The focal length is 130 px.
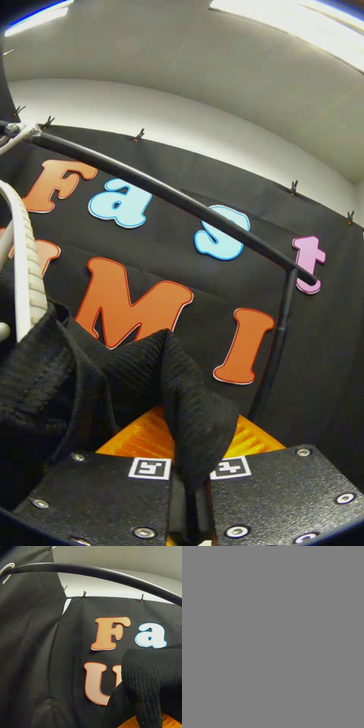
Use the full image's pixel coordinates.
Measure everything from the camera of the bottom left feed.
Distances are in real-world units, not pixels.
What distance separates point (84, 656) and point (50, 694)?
401mm

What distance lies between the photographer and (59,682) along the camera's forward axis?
824 millimetres

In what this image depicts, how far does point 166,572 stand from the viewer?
1539 mm

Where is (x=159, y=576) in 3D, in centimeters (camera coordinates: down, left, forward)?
(-115.9, -94.9, 162.3)

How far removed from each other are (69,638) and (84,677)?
0.353m

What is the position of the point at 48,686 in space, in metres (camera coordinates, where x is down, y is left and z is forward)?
(0.360, 0.340, 0.804)

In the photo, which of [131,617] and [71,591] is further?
[71,591]

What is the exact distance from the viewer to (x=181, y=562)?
127.2 cm

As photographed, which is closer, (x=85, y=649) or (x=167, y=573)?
(x=85, y=649)

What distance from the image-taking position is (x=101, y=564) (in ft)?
5.741

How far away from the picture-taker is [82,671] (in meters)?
0.816

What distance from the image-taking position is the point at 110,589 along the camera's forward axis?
1453 mm

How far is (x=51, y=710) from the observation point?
2.406 ft

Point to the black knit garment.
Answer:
(157, 675)

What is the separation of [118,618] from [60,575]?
157.4 centimetres

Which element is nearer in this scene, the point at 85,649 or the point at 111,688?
the point at 111,688

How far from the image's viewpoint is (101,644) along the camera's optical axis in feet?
2.830

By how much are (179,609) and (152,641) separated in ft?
1.596
